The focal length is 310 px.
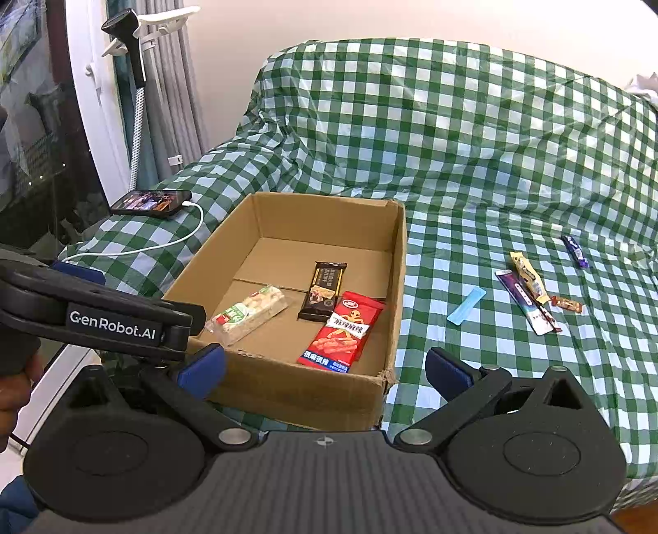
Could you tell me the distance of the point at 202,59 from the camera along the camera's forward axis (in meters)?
0.87

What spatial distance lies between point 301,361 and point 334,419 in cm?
8.7

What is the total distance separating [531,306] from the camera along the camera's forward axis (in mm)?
452

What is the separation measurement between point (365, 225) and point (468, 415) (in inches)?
19.52

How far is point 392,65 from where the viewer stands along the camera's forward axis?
0.62m

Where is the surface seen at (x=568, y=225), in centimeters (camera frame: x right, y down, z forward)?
(62.4, -12.6, 60.5)

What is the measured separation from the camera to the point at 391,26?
64.4 cm

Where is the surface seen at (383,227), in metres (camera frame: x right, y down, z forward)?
(0.101, -0.083, 0.535)

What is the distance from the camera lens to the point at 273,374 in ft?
0.94

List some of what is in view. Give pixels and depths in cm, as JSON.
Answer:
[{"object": "small brown candy", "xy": [568, 304], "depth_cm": 44.3}, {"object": "long purple-and-white packet", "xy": [524, 304], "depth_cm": 46.0}, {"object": "light blue stick", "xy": [467, 306], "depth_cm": 48.2}, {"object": "dark blue bar", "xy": [576, 252], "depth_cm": 53.7}]

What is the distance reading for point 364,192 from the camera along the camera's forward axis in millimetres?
769

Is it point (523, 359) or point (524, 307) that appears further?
point (524, 307)

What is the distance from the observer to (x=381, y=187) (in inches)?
29.88

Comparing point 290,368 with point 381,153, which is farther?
point 381,153

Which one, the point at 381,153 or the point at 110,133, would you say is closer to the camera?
the point at 381,153

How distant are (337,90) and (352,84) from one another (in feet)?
0.14

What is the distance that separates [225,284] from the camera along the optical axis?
496mm

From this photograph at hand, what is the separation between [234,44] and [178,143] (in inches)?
16.28
